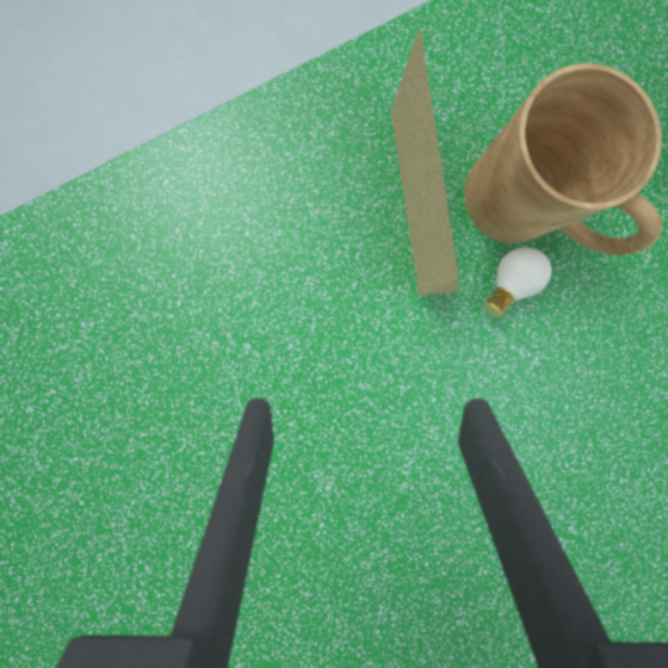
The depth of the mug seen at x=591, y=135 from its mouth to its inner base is 76 mm.
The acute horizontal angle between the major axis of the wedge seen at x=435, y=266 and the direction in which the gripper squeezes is 82 deg.
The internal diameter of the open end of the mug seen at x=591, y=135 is 67 mm.
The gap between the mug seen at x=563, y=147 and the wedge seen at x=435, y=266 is 14 mm.
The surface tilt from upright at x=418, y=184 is 0 deg.
